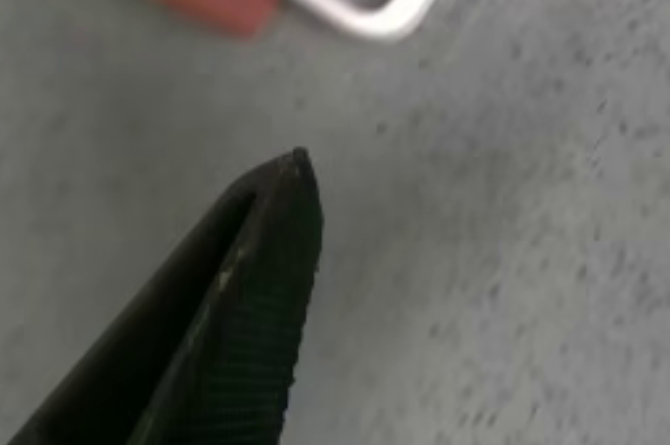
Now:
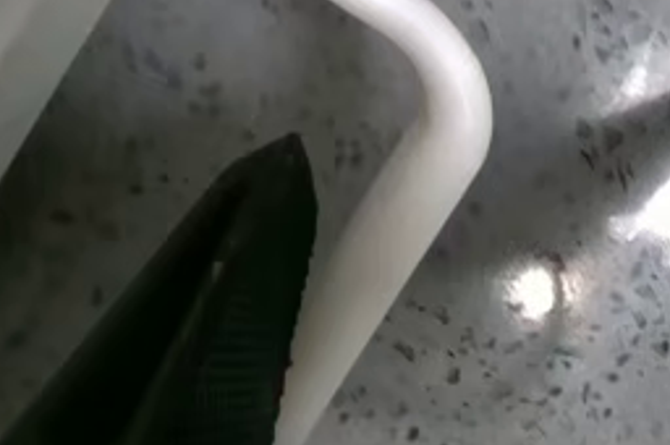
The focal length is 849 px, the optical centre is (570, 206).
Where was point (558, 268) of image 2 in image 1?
out of view
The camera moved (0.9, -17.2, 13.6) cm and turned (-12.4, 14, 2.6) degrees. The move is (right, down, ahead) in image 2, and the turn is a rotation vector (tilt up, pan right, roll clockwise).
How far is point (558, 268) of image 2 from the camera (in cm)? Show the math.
Same point in image 1: out of view, so can't triangulate
Estimated depth ≈ 16.1 cm
